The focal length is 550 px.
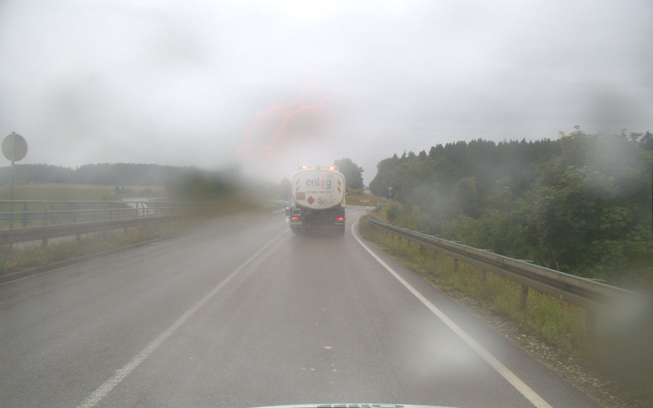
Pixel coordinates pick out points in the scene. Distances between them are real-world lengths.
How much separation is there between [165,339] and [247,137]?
18290 millimetres

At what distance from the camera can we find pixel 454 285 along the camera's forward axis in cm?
1053

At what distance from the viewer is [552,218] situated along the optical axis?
590 inches

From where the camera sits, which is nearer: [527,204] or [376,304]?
[376,304]

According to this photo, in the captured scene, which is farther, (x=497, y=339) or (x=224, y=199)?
(x=224, y=199)

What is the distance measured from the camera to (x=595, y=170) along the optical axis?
14.6 metres

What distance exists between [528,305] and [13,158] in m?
11.4

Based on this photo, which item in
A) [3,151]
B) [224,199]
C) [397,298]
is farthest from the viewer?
[224,199]

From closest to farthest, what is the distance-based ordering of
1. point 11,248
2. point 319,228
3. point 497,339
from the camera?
point 497,339 → point 11,248 → point 319,228

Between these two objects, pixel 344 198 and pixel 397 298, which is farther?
pixel 344 198

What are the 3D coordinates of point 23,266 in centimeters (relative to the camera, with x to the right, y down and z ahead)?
(-620, 126, 1106)

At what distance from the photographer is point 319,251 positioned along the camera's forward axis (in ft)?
78.7

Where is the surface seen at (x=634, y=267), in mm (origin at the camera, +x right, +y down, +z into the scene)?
(7566, 1589, 13734)

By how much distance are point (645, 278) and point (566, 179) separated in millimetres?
2964

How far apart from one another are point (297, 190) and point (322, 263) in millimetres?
3227

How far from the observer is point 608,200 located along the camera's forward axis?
14686 millimetres

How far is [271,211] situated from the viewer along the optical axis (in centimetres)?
2388

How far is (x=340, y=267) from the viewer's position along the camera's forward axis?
2385 cm

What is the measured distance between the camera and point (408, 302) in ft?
27.9

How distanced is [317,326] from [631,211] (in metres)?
12.8

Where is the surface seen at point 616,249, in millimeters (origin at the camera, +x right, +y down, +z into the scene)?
(7136, 1157, 13784)

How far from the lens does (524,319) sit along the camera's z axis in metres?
7.27

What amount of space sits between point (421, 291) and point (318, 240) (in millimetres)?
14475
